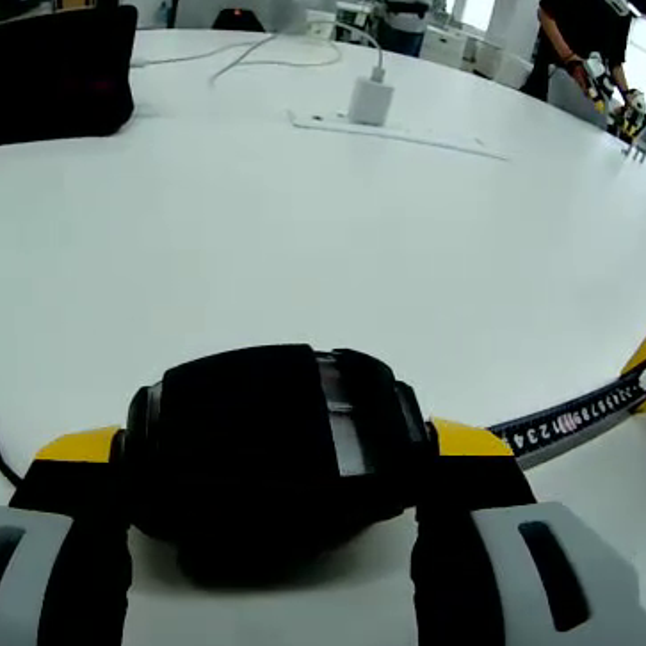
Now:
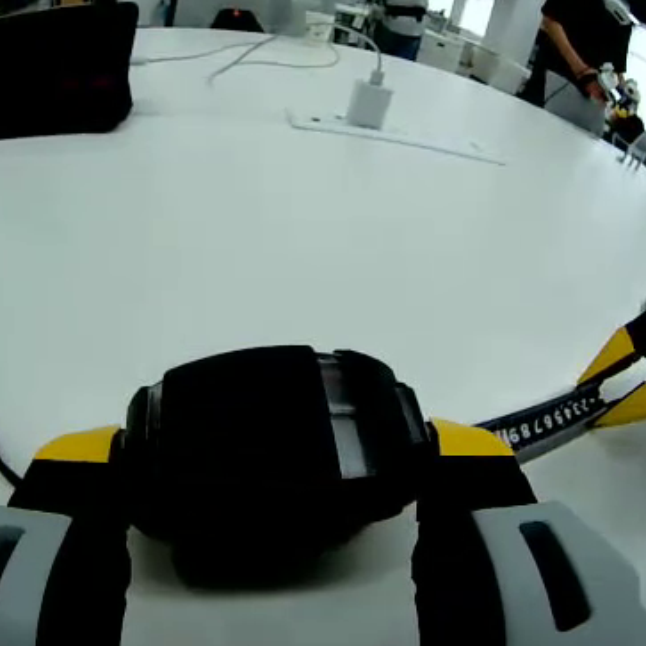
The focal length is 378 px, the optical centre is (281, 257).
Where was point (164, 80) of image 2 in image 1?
[165, 82]
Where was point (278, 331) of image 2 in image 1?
[279, 331]
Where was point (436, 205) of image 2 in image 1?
[440, 201]
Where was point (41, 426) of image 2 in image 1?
[43, 426]
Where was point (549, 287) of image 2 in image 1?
[554, 282]
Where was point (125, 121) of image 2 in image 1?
[127, 124]
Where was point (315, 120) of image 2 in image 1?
[317, 118]
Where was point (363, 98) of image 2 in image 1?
[365, 96]
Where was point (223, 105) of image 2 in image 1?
[224, 106]
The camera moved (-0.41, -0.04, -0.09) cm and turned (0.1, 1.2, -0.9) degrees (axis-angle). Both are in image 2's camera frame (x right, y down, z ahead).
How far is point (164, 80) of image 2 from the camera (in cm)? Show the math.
Same point in image 1: (165, 82)
Lens distortion: too large to triangulate
Depth by eye ≈ 47.8 cm
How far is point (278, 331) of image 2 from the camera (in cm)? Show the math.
Same point in image 1: (279, 331)
Lens distortion: small
Without the rotation = (279, 331) rotated by (-0.1, -1.2, 0.9) degrees = (270, 332)
Shift in x = 270 - 278 = -8 px, too small to triangulate
Depth by eye ≈ 19.9 cm
